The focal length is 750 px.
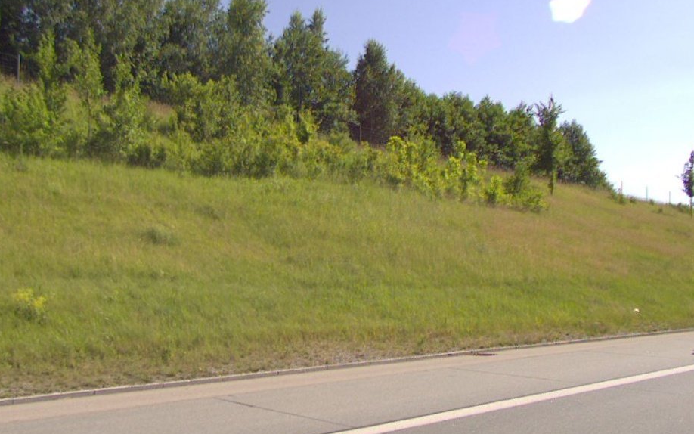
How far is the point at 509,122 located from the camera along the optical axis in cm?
6808

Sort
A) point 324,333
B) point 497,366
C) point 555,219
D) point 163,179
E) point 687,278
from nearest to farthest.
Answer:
point 497,366 < point 324,333 < point 163,179 < point 687,278 < point 555,219

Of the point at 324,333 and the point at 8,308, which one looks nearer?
the point at 8,308

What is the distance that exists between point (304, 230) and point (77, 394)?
13.1m

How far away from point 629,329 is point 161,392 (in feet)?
55.5

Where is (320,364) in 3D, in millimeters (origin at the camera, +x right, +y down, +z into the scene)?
(-460, 2421, 12776)

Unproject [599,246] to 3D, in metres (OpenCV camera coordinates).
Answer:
(11.49, 1.41, 36.76)

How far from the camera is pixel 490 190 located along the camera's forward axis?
39288 millimetres

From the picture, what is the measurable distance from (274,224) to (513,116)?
50.2m

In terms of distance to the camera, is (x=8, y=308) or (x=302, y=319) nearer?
(x=8, y=308)

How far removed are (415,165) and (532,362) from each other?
896 inches

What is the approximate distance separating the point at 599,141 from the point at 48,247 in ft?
231

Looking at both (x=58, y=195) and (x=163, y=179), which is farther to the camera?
(x=163, y=179)

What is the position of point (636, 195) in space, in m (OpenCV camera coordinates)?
(23.57, -1.54, 66.43)

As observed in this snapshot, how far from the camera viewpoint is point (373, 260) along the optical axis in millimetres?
20915

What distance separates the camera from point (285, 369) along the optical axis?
40.0ft

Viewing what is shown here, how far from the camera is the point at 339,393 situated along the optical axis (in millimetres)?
9462

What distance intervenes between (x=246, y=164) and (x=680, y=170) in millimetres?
51843

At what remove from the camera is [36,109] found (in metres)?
20.8

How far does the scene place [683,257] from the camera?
41778 mm

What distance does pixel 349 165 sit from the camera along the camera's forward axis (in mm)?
30785

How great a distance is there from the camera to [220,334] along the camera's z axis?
13265 millimetres

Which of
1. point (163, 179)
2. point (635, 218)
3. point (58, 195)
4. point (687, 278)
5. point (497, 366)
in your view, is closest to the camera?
point (497, 366)
